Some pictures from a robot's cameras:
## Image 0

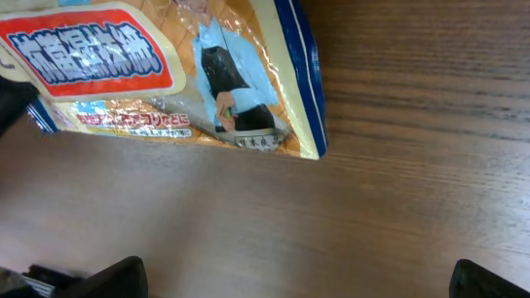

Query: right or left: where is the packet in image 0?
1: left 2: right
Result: 1
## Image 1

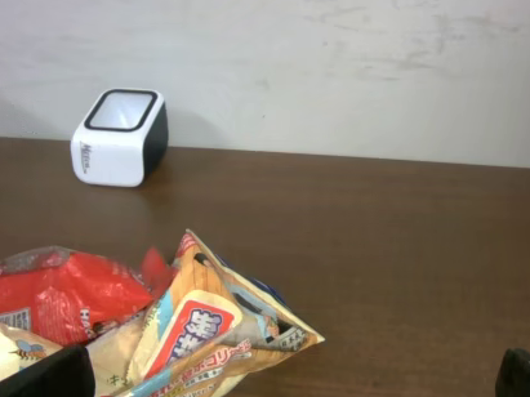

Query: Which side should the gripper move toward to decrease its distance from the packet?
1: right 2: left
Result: 2
